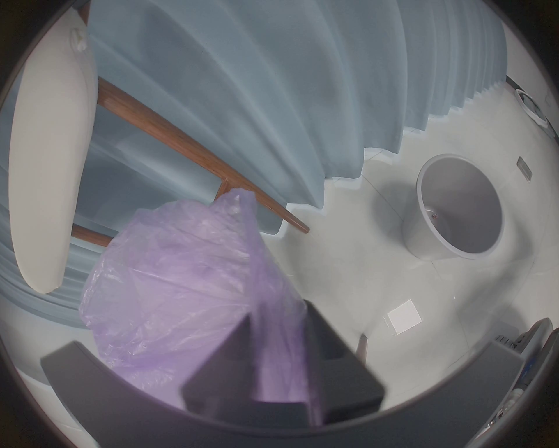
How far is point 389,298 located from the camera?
36.3 cm

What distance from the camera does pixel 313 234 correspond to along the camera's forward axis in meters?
0.56

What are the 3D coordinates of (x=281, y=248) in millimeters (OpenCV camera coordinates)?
(8, 98, 601)

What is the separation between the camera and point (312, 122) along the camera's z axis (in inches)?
12.04

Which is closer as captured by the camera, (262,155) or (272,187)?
(262,155)

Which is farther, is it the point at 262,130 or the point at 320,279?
the point at 320,279

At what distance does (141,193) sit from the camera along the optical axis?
295 mm

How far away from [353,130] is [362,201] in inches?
11.06

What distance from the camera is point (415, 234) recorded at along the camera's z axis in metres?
0.29

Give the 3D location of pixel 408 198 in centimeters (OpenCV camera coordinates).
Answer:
(45.6, -9.1, 42.8)

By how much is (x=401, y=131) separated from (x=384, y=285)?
18.89 inches

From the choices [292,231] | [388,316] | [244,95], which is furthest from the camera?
[292,231]

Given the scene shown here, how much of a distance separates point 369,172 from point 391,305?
480mm

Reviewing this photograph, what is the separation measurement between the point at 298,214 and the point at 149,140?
0.54 meters

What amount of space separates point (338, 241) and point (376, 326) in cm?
30.3

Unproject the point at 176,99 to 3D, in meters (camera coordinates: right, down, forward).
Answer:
(-0.172, -0.208, 0.175)

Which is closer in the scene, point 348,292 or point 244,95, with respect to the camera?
point 244,95

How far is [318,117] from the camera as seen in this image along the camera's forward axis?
0.29m

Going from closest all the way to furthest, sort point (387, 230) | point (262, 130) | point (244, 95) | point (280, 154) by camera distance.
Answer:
point (244, 95), point (262, 130), point (280, 154), point (387, 230)

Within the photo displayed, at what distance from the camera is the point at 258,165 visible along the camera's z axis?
1.107 ft

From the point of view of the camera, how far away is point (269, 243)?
0.65 meters

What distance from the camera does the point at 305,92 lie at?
0.24m

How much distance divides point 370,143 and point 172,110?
58.9 centimetres
